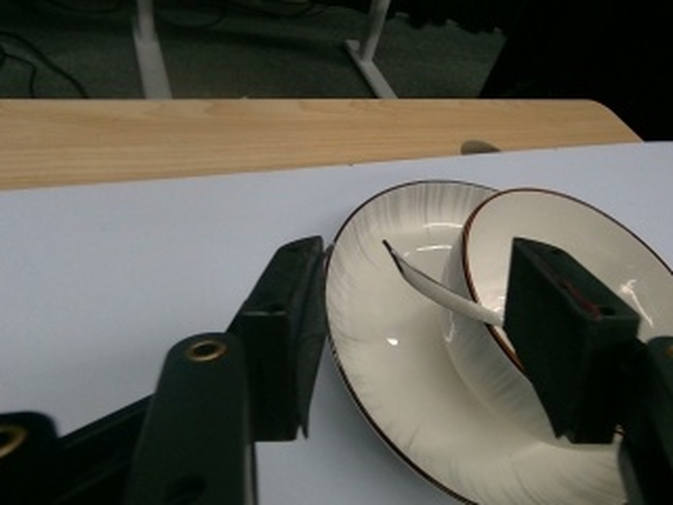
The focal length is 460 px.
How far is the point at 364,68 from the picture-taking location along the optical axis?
164.2cm

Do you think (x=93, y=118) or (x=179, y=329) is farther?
(x=93, y=118)

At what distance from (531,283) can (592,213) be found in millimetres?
155

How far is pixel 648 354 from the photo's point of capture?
0.208ft

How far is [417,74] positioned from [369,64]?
0.794 ft

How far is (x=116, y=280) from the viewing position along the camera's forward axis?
0.214 m

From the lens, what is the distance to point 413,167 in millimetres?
320

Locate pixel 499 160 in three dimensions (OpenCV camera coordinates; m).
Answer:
(0.129, -0.072, 0.351)

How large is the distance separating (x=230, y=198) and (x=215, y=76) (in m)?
1.326

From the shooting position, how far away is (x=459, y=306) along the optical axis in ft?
0.523

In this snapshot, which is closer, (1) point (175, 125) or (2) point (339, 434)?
(2) point (339, 434)

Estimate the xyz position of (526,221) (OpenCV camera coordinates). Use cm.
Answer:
(9.2, -1.5, 21.5)

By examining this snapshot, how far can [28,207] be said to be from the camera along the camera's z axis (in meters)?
0.226

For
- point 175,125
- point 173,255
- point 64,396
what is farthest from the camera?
point 175,125

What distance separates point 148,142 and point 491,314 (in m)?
0.245

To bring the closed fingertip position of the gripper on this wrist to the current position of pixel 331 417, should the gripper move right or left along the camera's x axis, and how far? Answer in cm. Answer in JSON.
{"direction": "left", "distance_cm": 2.1}

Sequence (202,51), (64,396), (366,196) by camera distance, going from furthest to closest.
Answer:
1. (202,51)
2. (366,196)
3. (64,396)

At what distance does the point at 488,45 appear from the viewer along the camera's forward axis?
217.4cm

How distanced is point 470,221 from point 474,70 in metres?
2.019

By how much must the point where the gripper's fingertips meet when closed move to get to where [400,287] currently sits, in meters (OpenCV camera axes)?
(0.016, 0.011, 0.129)

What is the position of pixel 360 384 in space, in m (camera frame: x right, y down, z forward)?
(0.011, 0.055, 0.192)

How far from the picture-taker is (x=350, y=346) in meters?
0.202

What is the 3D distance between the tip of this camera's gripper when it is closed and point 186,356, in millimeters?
60

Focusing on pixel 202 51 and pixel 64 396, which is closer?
pixel 64 396

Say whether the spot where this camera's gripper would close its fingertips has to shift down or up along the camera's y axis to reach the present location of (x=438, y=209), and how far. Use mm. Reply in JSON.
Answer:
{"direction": "up", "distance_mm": 34}

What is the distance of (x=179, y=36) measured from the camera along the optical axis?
1.523m

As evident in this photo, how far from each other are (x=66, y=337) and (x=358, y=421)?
126 millimetres
